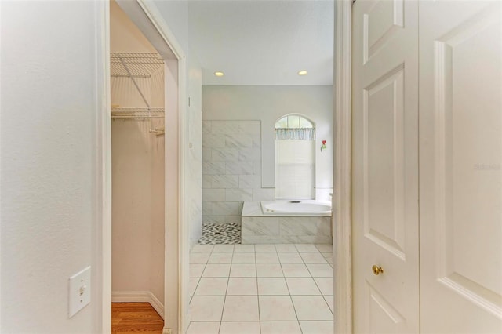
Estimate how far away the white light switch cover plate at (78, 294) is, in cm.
65.4
